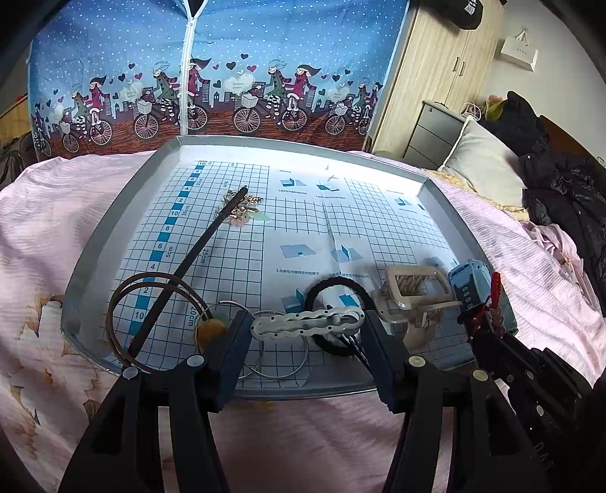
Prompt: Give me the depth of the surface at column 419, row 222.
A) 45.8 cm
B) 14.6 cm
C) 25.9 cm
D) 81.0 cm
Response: C) 25.9 cm

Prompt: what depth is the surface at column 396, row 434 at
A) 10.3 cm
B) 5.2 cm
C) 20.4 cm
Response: A) 10.3 cm

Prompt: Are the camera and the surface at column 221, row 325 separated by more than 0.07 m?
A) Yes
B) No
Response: A) Yes

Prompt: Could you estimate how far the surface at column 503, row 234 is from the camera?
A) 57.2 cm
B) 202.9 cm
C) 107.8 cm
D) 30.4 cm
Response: D) 30.4 cm

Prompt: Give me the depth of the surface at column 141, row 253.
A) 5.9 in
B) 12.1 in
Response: A) 5.9 in

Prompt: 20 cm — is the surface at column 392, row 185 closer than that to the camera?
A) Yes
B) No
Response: B) No

